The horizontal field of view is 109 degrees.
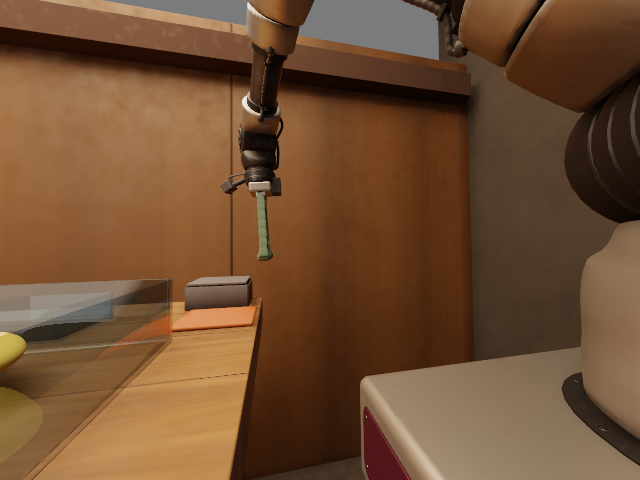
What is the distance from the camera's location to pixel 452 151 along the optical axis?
105.8 centimetres

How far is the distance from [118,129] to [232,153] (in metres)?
0.37

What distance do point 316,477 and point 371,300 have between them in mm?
673

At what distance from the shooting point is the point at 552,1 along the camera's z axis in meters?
0.13

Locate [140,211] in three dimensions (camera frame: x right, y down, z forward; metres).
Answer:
(-0.618, -0.098, 0.792)

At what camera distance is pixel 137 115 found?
0.80 m

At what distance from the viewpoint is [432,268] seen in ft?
3.35

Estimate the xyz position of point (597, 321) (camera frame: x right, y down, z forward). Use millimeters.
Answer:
(172, 51, 143)

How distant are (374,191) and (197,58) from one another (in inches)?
31.26

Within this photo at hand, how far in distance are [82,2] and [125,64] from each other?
0.756ft

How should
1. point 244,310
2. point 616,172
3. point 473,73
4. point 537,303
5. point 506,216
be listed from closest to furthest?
point 616,172
point 244,310
point 537,303
point 506,216
point 473,73

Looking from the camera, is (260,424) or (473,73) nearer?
(260,424)

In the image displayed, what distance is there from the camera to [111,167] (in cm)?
77.8

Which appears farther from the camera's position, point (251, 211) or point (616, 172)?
point (251, 211)

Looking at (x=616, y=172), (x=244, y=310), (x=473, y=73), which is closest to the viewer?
(x=616, y=172)

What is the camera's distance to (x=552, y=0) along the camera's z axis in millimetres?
127

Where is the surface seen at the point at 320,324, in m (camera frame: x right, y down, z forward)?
(0.002, 0.334, 0.911)

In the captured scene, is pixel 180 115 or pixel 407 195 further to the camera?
pixel 407 195

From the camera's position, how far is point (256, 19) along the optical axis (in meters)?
0.32

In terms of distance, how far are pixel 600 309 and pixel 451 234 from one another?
100.1 cm

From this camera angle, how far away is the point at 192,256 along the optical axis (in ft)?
2.70

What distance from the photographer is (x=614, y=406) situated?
0.429ft

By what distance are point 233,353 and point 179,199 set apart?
2.352 ft
